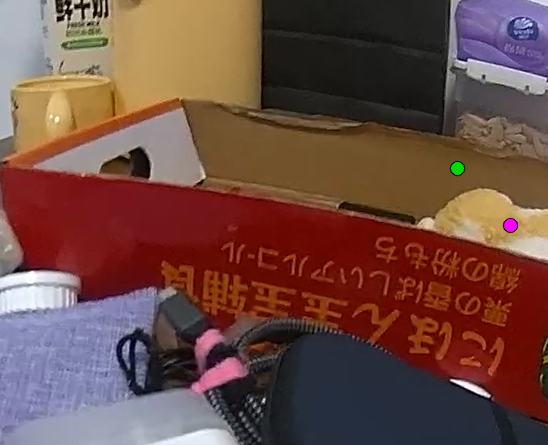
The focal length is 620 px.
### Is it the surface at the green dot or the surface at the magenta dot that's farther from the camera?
The surface at the green dot is farther.

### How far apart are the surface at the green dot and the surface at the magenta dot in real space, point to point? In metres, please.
Roughly 0.117m.

